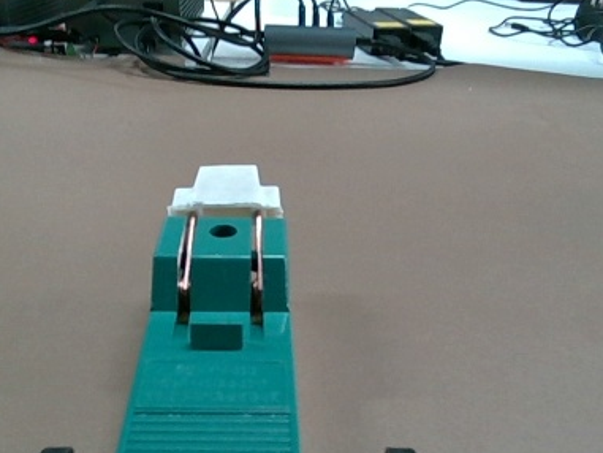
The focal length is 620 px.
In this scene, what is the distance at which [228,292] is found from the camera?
0.184 metres

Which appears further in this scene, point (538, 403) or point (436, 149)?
point (436, 149)

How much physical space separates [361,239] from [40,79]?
0.361 meters

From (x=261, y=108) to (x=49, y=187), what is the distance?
191mm

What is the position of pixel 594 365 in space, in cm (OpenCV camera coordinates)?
(10.6, 5.0, 22.1)

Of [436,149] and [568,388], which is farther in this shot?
[436,149]

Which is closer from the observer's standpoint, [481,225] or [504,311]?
[504,311]

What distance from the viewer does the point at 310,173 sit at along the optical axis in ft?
1.208

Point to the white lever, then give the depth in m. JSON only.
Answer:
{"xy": [230, 187], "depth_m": 0.220}

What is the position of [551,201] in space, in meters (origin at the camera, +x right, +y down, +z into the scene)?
(0.140, -0.013, 0.349)

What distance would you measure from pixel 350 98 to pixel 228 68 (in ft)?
0.370

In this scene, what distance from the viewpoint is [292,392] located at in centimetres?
15.8

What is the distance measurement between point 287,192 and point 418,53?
37.0 centimetres

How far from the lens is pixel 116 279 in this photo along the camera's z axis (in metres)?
0.256

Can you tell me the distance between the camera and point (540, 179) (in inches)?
14.86

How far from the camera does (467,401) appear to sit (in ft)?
0.658

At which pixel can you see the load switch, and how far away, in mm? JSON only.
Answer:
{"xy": [214, 403], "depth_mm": 152}

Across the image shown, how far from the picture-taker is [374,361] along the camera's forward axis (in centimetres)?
21.6

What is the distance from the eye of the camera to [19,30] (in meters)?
0.598
